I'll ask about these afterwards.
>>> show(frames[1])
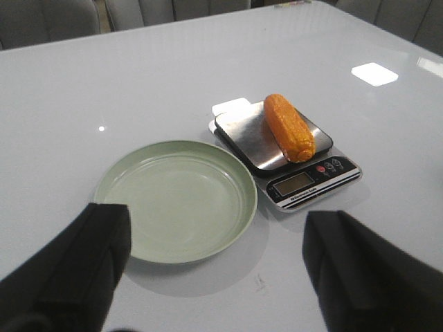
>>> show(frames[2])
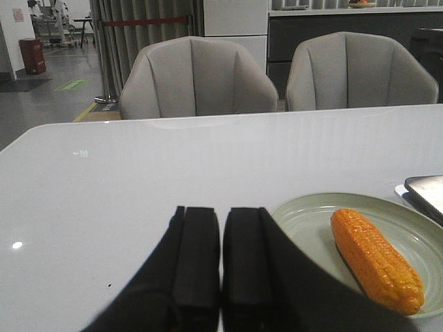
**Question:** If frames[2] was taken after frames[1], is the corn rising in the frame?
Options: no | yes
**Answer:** no

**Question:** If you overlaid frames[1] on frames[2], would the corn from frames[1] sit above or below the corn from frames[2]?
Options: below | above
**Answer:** above

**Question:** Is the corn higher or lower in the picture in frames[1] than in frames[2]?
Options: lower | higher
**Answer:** higher

